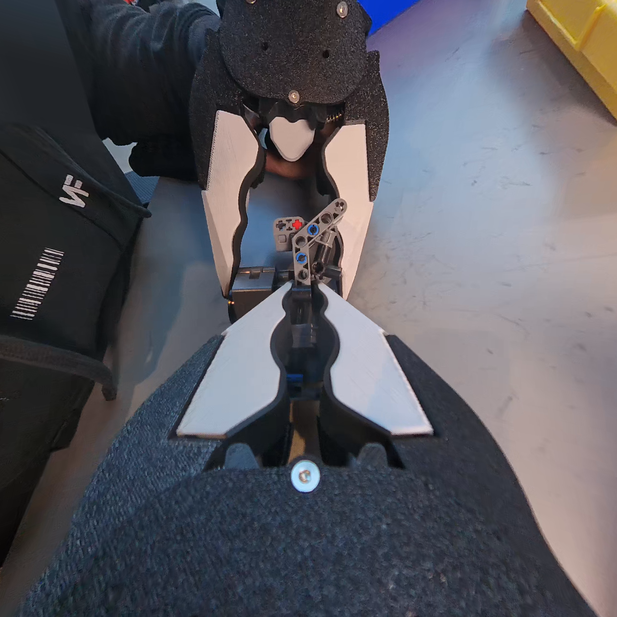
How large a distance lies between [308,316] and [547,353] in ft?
0.43

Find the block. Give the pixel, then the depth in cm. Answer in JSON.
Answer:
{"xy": [252, 287], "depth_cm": 15.2}

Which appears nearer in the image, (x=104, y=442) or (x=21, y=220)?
(x=21, y=220)

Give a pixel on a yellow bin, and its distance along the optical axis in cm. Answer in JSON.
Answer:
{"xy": [587, 43], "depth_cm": 17.7}

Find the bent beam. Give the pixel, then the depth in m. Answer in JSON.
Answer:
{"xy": [307, 243], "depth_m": 0.128}

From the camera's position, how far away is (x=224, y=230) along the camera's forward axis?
15.1 cm

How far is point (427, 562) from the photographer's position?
4.1cm

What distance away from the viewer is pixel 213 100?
0.441ft

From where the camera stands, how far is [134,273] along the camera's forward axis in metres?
0.25

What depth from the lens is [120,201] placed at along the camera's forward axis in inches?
8.76

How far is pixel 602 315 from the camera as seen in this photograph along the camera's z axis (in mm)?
142

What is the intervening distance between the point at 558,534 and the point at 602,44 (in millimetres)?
287

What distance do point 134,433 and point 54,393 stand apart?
176 mm

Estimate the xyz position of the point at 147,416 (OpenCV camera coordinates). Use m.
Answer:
(-0.041, 0.028, 0.067)

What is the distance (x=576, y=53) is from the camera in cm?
20.0

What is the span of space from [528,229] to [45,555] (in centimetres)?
37.9

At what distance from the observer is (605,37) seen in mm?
165

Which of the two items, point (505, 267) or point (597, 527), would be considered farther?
point (505, 267)

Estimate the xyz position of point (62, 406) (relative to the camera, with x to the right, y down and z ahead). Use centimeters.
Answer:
(-17.8, 7.1, 18.7)

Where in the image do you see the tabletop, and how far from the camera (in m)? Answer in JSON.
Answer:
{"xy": [484, 267], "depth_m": 0.168}

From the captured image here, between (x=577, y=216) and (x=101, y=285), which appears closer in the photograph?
(x=577, y=216)
